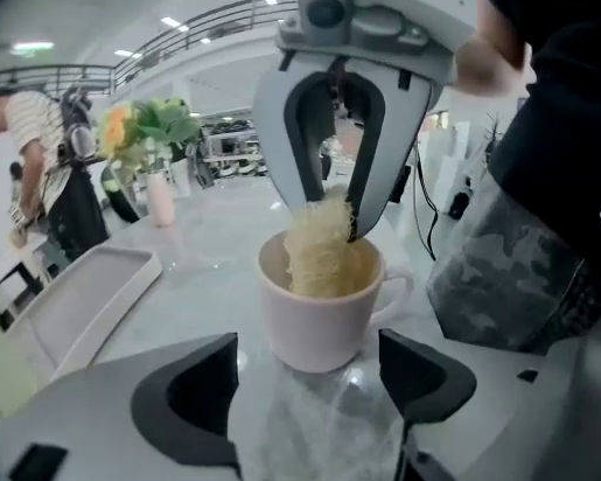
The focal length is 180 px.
Work out whether the spot at pixel (237, 316) or the spot at pixel (259, 403) is the more distant one.
The spot at pixel (237, 316).

Measure the spot at pixel (237, 316) to the cup at (315, 314), straight line. In centimeters, please. Roughly is fine.
~11 centimetres.

I'd like the distance from the camera to the cup at (315, 314). In centimeters, please. Roughly is fine.
~10 centimetres.

